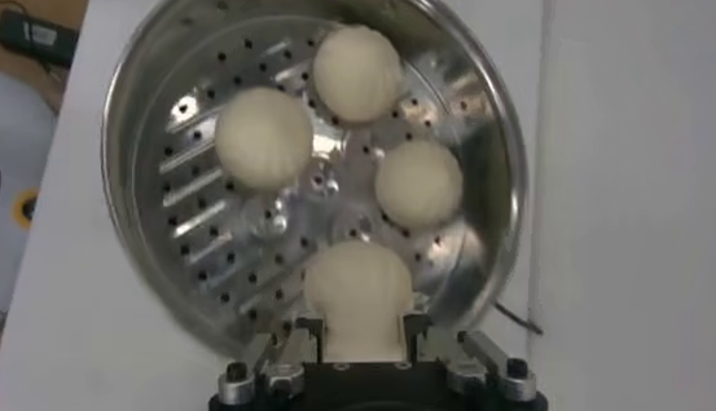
the point at (448,140) camera depth - 382 mm
depth to the point at (587,138) - 632 mm
lens-to-point at (609,380) distance - 567 mm
the point at (466,151) to the point at (587,138) straight line - 355 mm
the point at (448,140) → the point at (609,380) length - 430 mm
d(the point at (78,118), the point at (688,283)) - 832 mm
depth of the point at (78,118) - 434 mm
the point at (688,283) range from camera - 639 mm
